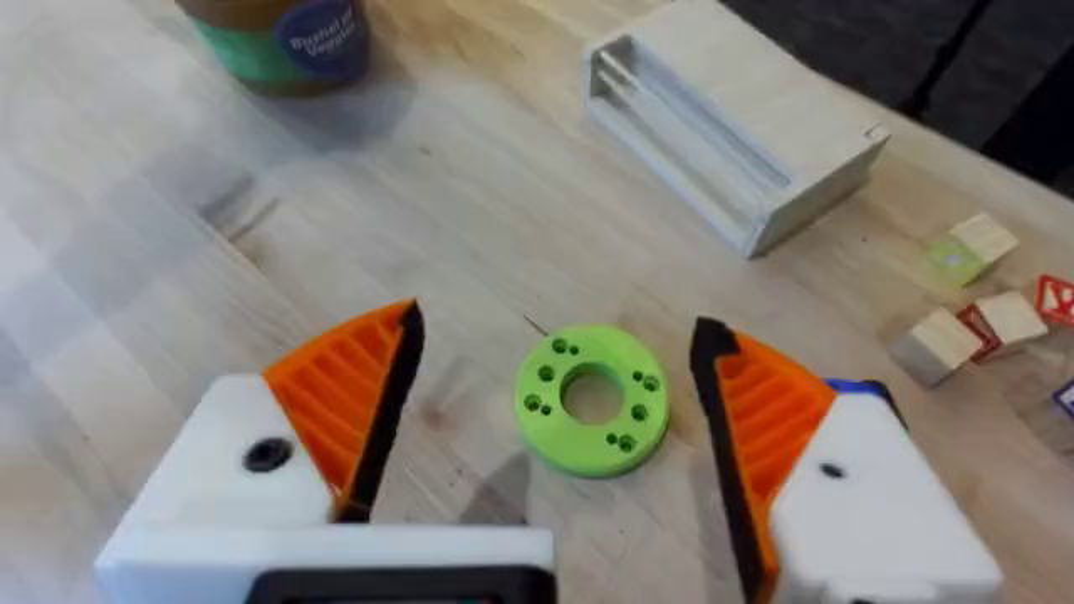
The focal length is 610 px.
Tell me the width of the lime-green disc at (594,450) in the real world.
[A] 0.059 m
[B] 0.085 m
B
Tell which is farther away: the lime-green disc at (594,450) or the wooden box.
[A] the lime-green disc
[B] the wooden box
B
